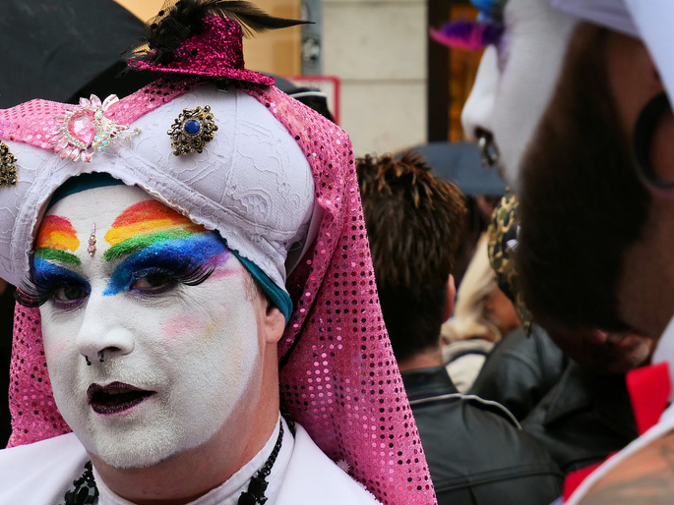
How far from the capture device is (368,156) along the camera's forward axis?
4098 millimetres

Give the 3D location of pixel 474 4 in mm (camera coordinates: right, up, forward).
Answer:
(140, 255, 1548)

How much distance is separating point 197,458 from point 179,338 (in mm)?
194

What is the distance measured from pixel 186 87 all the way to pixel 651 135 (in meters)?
1.18

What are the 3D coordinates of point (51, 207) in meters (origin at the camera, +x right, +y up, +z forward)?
(-0.46, 0.07, 2.39)

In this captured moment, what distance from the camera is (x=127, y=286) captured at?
2314 millimetres

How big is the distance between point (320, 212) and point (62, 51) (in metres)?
1.56

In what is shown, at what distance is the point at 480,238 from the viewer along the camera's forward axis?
6599 millimetres

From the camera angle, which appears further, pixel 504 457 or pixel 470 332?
pixel 470 332

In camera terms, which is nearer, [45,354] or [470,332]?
[45,354]

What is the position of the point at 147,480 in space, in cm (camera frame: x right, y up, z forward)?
(-30, -36, 235)

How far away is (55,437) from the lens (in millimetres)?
2698

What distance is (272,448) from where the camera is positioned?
248 centimetres

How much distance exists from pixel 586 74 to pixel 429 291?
2.24 m

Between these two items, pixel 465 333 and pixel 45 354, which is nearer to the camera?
pixel 45 354

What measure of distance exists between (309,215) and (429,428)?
102 cm

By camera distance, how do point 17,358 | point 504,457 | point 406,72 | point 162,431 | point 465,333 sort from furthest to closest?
point 406,72, point 465,333, point 504,457, point 17,358, point 162,431

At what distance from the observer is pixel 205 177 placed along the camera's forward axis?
2.34 metres

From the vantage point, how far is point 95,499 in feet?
8.19

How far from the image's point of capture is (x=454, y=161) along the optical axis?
313 inches

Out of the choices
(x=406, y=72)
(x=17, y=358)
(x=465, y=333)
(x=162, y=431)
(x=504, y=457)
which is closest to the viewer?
(x=162, y=431)

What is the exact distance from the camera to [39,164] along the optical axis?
2.38 m

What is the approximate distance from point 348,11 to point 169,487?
9.26 m
